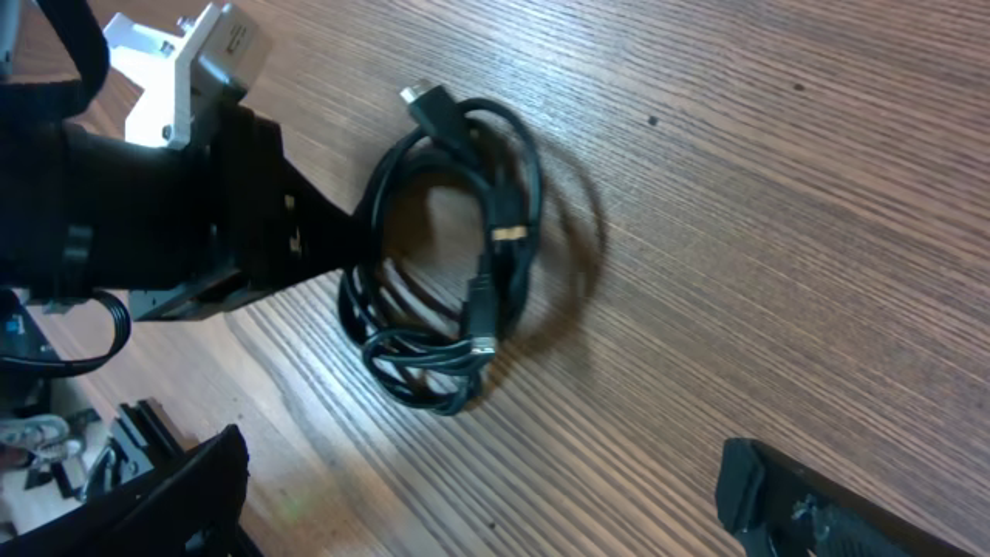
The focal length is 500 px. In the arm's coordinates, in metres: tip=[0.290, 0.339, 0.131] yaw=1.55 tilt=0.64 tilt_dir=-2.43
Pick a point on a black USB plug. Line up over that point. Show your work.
Black USB plug: pixel (435, 110)
Where the gripper would land: (635, 366)
Error right in the picture: about -0.087 m
Error up in the picture: about 0.119 m
Picture right, in the arm's axes = (cos(yaw), sin(yaw)) = (cos(1.55), sin(1.55)) = (0.021, 1.000)
Picture up, in the arm's axes = (-sin(yaw), cos(yaw)) = (-1.000, 0.021)
Move = error right * picture right + error up * picture up = -0.087 * (0.021, 1.000) + 0.119 * (-1.000, 0.021) = (-0.121, -0.085) m
Goal = tip + move = (0.290, 0.339) + (-0.121, -0.085) = (0.169, 0.254) m
Length of the move = sqrt((-0.121)^2 + (-0.085)^2) = 0.148 m
Lined up to begin with (within 0.02 m)? 0.148 >= 0.02, so no
